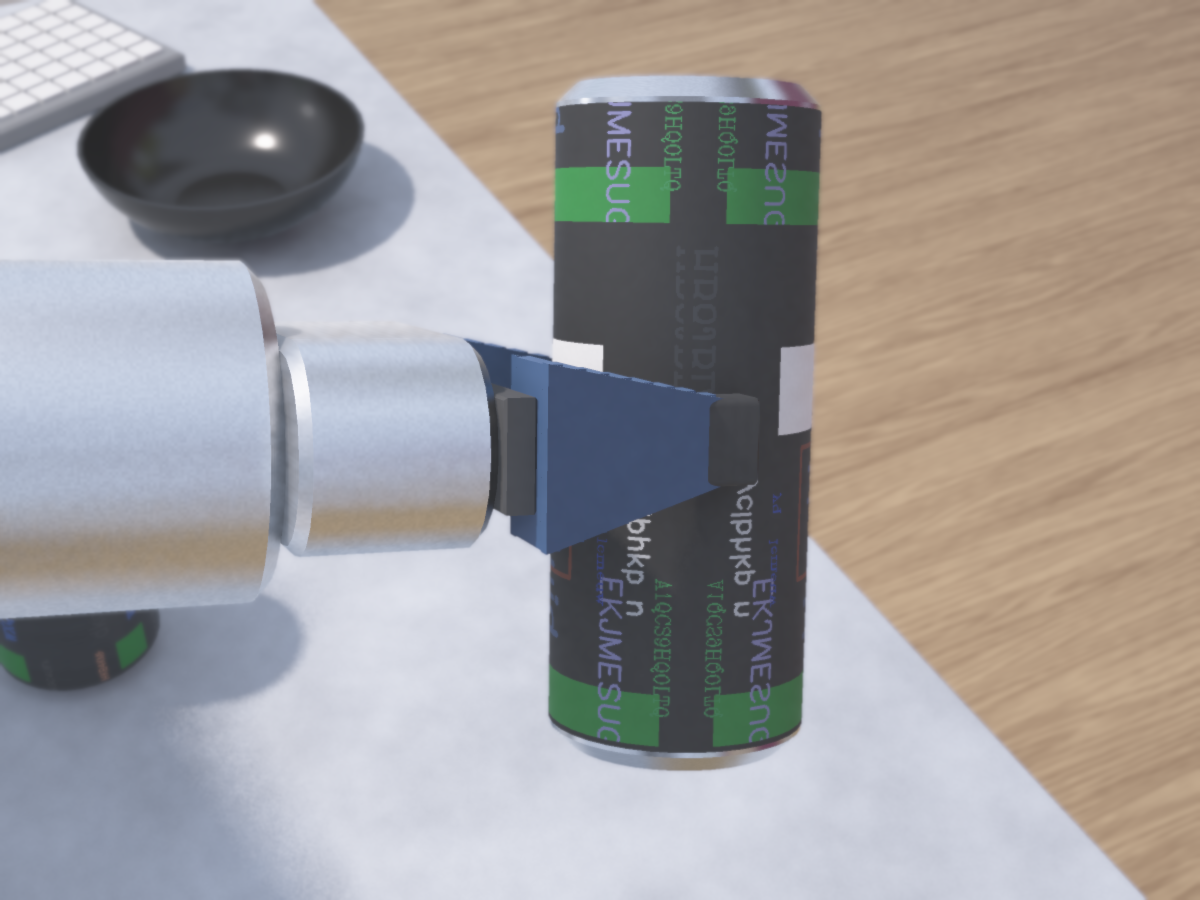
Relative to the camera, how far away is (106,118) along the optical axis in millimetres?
963

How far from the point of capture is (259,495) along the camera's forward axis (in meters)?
0.285

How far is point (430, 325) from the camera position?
88.7cm

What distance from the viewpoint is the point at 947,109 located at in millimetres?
2740

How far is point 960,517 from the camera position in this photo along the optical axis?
1982mm

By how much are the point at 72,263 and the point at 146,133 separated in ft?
2.394

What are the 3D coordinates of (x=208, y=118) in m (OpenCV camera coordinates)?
(-0.233, -0.197, 1.004)

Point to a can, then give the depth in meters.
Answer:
(700, 313), 0.315 meters

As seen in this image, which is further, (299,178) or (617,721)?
(299,178)

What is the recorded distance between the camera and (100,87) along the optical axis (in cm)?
105.1

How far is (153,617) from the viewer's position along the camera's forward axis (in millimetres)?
698

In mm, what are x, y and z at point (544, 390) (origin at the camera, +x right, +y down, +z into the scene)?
(-9, -10, 283)

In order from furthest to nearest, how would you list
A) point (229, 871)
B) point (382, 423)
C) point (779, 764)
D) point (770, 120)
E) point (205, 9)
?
point (205, 9) > point (779, 764) > point (229, 871) > point (770, 120) > point (382, 423)

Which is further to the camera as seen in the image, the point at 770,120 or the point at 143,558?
the point at 770,120

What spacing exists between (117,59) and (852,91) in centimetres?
188.7

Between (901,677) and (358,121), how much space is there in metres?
0.461

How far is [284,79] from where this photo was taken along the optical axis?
0.999 meters

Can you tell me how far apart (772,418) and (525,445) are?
2.33 inches
